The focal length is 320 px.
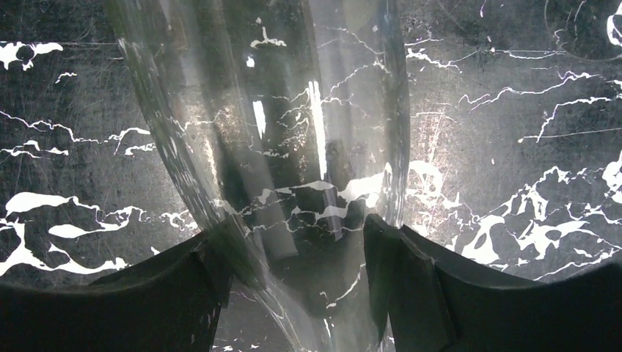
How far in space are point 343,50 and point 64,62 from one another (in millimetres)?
120

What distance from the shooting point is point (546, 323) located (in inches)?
1.65

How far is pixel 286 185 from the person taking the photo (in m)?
0.149

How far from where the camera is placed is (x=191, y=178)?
145mm

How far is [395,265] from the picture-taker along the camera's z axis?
101 millimetres

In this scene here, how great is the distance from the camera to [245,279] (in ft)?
0.514

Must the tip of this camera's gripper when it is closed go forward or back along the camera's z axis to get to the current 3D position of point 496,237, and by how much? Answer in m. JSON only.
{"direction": "forward", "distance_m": 0.021}

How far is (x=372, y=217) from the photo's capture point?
158mm

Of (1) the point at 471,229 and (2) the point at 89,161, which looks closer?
(2) the point at 89,161

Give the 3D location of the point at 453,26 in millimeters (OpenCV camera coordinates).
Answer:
(67, -72, 148)

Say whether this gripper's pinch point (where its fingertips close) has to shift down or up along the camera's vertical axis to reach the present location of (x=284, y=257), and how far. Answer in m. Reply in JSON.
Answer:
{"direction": "down", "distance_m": 0.019}

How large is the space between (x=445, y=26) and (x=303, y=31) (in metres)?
0.067

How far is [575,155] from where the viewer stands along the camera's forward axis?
0.545 ft

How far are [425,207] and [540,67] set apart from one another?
0.089 metres

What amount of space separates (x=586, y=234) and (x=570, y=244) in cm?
1.1

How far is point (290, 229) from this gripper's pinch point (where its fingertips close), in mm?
10

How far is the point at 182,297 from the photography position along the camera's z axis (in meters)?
0.075

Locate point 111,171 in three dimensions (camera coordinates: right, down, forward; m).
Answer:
(-0.091, -0.003, 0.143)

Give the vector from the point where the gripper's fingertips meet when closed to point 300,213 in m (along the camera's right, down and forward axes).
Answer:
(-0.003, -0.003, 0.003)

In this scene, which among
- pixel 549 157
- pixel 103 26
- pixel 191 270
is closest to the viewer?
pixel 191 270

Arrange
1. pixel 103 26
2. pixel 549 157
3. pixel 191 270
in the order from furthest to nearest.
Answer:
1. pixel 549 157
2. pixel 103 26
3. pixel 191 270

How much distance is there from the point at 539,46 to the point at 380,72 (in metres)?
0.082

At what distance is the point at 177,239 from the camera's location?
152mm

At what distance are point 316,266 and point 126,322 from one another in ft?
0.365

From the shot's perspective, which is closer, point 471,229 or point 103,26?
point 103,26

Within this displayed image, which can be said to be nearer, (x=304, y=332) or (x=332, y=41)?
(x=332, y=41)

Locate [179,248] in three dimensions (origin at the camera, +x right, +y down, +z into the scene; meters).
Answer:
(-0.042, 0.022, 0.100)
